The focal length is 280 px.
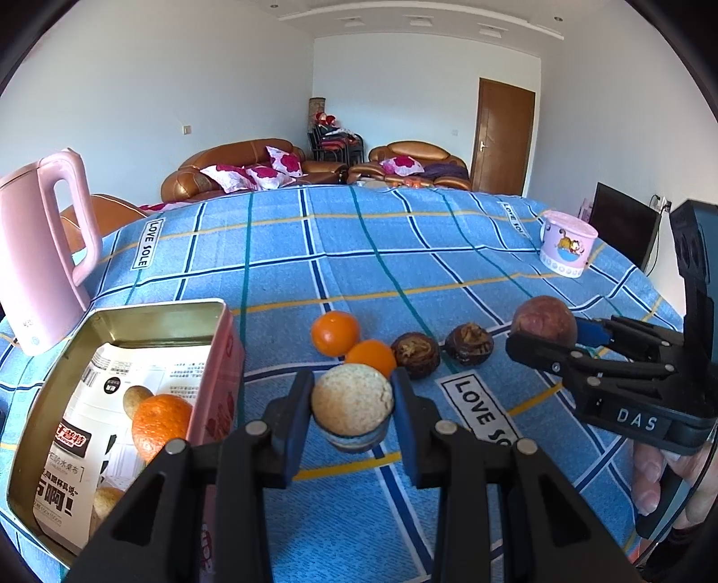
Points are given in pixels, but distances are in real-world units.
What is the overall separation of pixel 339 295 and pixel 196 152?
2793 millimetres

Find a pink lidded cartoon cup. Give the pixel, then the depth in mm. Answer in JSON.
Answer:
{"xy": [566, 245], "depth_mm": 314}

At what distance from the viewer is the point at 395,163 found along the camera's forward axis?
9.938 feet

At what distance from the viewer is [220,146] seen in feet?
7.072

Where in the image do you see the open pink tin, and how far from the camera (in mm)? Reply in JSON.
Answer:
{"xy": [225, 354], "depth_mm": 154}

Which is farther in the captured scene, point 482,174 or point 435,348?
point 482,174

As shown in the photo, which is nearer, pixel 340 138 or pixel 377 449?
pixel 377 449

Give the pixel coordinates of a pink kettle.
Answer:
(43, 251)

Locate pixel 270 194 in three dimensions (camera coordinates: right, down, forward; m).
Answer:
(-0.121, -0.168, 0.377)

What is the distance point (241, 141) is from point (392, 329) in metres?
3.276

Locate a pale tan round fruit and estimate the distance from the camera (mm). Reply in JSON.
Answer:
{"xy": [352, 399], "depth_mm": 103}

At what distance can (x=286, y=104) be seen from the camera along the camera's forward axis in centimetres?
299.5

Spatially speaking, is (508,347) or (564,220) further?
(564,220)

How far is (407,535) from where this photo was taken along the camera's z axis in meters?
0.100

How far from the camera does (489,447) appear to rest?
0.228ft

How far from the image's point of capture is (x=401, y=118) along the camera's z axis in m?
3.341

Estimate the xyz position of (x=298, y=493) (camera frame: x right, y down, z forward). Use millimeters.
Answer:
(-28, 99, 119)

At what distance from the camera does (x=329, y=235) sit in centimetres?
34.1

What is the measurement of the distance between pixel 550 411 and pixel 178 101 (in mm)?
2997

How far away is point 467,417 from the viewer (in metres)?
0.159

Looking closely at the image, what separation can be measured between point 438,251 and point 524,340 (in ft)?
0.775
